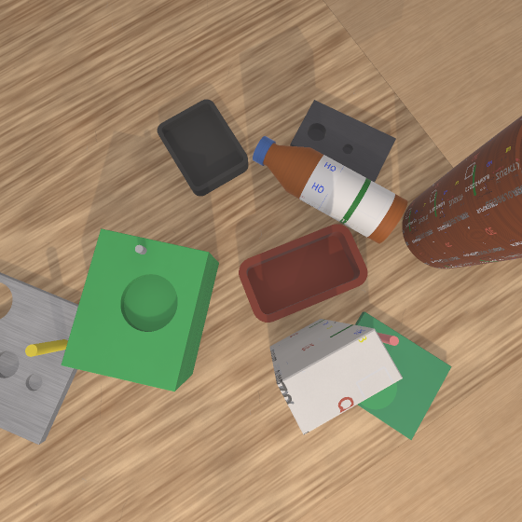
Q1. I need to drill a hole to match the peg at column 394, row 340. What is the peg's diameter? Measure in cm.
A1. 0.8

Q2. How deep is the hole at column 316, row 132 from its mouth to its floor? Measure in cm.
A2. 1.3

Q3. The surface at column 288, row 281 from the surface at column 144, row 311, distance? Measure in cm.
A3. 15.7

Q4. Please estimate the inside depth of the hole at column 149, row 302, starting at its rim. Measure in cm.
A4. 0.8

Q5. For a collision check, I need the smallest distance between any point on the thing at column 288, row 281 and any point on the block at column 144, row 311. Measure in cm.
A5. 2.7

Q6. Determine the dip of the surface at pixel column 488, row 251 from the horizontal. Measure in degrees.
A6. 89

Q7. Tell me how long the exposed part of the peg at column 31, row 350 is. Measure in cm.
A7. 5.2

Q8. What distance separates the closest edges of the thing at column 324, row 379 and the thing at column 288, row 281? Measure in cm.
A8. 1.9

